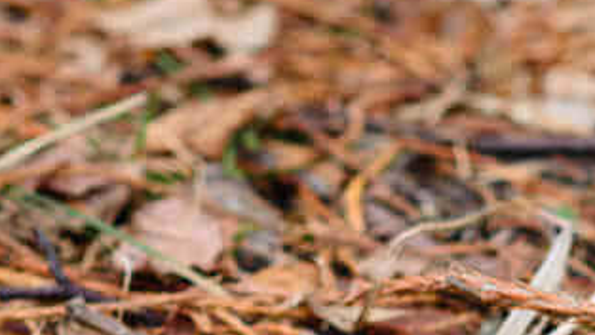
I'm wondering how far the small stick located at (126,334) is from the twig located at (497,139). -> 14.5 centimeters
